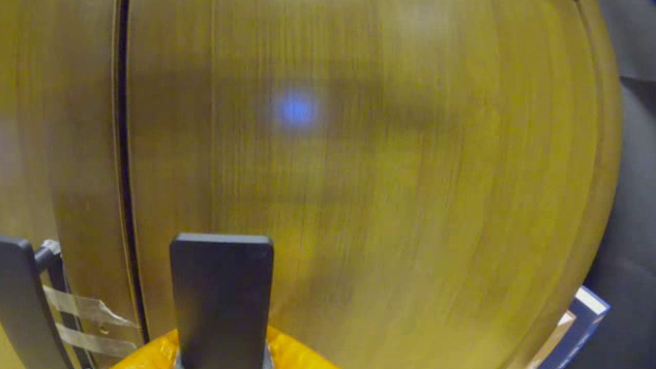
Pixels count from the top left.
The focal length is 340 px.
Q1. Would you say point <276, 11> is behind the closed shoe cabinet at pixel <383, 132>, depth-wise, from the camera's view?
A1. No

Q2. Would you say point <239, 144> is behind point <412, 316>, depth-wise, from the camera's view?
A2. No

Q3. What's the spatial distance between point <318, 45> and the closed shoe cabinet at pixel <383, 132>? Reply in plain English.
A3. A straight line from point <318, 45> to the closed shoe cabinet at pixel <383, 132> would be 42 mm long.

